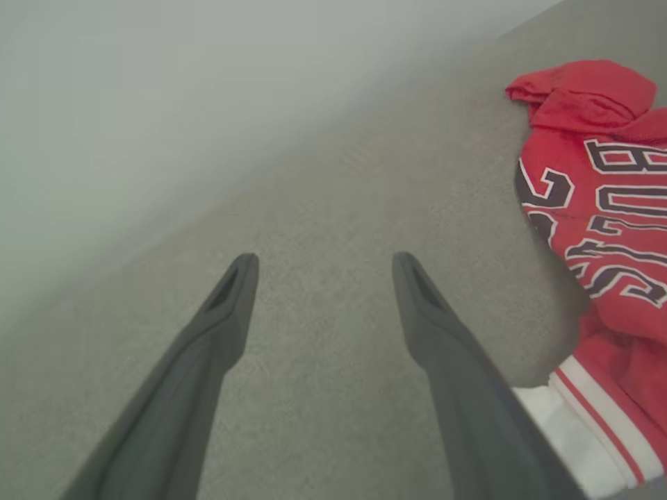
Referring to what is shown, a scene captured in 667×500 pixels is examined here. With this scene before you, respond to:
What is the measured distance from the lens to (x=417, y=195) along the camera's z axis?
12.36 inches

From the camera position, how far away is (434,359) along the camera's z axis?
7.5 centimetres

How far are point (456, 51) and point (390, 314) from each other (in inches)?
23.41

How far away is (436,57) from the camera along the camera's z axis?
61.5 centimetres

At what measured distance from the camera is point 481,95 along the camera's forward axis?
37.6 cm

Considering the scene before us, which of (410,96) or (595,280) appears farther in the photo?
(410,96)

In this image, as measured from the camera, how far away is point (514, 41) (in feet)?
1.42

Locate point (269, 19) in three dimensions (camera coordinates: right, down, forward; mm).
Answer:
(-82, -294, 418)

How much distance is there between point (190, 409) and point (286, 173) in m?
0.33

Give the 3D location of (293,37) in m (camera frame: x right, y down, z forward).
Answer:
(-0.055, -0.291, 0.451)

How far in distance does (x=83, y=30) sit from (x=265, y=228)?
27.8 cm

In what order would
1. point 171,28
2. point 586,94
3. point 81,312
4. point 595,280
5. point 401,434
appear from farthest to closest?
point 171,28 > point 81,312 > point 586,94 > point 401,434 > point 595,280

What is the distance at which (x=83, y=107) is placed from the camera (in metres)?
0.38

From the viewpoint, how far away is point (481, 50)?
1.421ft

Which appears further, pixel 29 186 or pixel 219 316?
pixel 29 186

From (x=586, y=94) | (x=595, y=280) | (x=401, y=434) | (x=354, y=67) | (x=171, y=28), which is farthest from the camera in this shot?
(x=354, y=67)

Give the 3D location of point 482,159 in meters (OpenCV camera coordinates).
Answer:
(0.144, -0.088, 0.322)

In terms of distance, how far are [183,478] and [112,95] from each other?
45.7cm

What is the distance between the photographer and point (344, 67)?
528 millimetres

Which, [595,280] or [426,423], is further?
[426,423]

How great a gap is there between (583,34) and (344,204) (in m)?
0.40

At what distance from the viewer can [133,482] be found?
52 mm

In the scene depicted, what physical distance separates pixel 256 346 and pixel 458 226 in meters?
0.19
